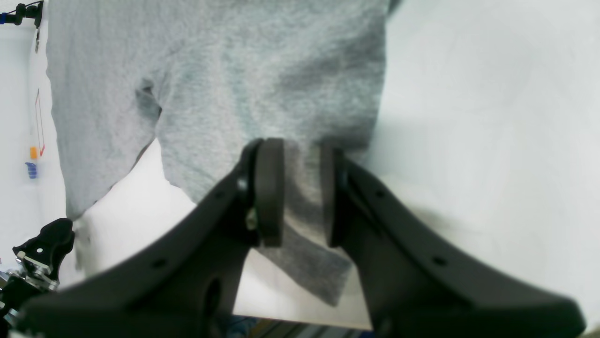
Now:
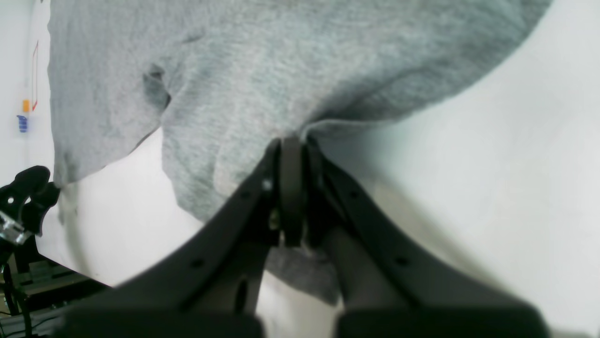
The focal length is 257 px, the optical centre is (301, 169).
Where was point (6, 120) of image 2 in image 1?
[14, 167]
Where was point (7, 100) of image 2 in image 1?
[16, 149]
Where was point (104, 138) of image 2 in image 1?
[108, 161]
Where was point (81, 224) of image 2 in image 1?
[95, 249]
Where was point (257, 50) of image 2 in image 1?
[226, 46]
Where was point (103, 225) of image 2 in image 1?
[115, 244]
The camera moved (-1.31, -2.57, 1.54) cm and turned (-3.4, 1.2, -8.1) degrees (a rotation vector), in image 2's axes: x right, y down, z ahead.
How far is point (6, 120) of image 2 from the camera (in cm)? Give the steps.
In image 1: (14, 167)
Lens distortion: too large to triangulate
Depth by eye ≈ 68.7 cm
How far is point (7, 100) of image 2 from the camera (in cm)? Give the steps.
In image 1: (16, 149)
Lens distortion: too large to triangulate
Depth by eye ≈ 68.7 cm
